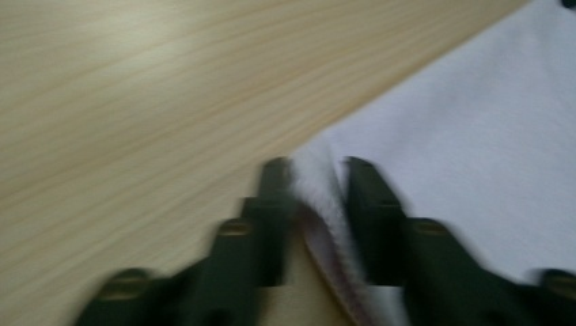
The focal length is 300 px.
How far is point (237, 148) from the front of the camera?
0.408 ft

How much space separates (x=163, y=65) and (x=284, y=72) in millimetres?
59

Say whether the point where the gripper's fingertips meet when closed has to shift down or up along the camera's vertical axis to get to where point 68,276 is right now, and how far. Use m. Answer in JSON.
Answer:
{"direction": "down", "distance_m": 0.027}

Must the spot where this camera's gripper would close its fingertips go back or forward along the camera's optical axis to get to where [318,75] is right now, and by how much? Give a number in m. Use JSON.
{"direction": "forward", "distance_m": 0.044}

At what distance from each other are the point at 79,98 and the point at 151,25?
0.185 ft

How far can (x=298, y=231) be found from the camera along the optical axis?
3.66 inches

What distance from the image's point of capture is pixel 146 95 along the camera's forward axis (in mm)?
129

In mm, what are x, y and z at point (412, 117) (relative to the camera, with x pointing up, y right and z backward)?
(22, 61, -144)

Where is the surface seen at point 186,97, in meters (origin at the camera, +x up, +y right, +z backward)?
(0.030, -0.046, -0.133)

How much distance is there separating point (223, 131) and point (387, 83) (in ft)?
0.317

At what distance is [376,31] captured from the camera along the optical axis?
189 millimetres

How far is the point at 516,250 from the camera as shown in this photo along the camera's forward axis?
4.17 inches

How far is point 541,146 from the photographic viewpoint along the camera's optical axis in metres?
0.161

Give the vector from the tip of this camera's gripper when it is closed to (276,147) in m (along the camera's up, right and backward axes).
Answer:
(0.014, -0.015, -0.015)

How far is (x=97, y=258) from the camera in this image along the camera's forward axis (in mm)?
94

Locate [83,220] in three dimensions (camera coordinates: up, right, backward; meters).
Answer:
(-0.019, -0.069, -0.098)

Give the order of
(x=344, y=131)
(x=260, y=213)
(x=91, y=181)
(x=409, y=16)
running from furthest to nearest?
(x=409, y=16), (x=344, y=131), (x=91, y=181), (x=260, y=213)

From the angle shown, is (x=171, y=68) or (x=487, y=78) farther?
(x=487, y=78)

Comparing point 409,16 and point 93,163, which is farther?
point 409,16

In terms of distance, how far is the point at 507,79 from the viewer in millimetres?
185

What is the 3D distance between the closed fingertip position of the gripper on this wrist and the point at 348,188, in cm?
2.3

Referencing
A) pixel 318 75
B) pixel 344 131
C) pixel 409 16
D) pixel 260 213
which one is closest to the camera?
pixel 260 213

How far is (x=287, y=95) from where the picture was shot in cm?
14.5

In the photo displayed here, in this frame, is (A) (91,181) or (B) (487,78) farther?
(B) (487,78)

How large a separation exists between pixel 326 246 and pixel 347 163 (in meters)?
0.027

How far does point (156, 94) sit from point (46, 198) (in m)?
0.058
